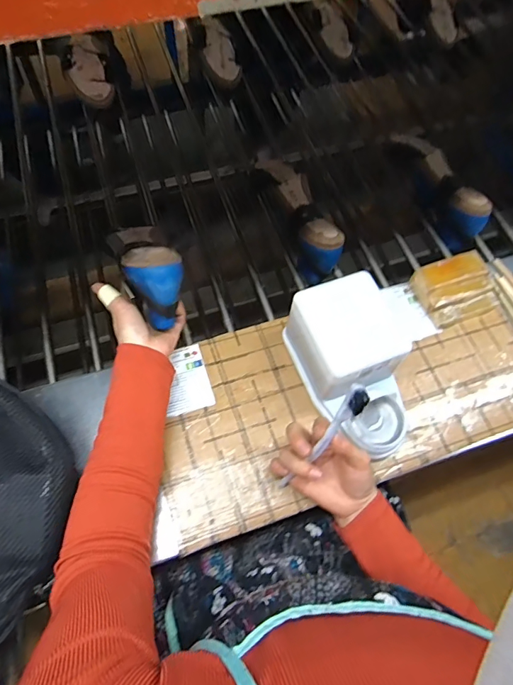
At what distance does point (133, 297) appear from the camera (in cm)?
51.9

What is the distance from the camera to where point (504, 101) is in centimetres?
92.3

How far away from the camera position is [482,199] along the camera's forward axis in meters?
0.662

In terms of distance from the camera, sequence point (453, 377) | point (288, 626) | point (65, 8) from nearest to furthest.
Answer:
point (65, 8) → point (288, 626) → point (453, 377)

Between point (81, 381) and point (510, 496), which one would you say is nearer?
point (81, 381)

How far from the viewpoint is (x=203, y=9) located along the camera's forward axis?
243 mm

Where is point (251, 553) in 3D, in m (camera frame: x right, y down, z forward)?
(-0.006, 0.260, 0.516)

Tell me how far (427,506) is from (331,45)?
1.208 meters

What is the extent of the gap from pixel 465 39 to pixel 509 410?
3.016ft

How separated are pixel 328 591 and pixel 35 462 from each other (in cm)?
28.7

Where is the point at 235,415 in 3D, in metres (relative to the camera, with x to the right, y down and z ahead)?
(-0.025, 0.088, 0.506)

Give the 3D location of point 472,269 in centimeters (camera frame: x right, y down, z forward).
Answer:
(29.6, -10.0, 57.1)

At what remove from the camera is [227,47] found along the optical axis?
33.68 inches

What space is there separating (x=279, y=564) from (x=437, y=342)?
1.131ft

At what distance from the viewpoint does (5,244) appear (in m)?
0.963

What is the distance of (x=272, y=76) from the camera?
3.383 ft

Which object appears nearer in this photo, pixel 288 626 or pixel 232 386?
pixel 288 626

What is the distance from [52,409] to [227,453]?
22.1cm

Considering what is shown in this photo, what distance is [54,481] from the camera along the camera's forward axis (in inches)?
15.63

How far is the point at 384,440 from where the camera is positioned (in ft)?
1.567

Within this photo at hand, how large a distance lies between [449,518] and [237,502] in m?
1.008

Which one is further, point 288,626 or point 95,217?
point 95,217

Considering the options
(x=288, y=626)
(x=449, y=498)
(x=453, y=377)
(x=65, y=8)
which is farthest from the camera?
(x=449, y=498)
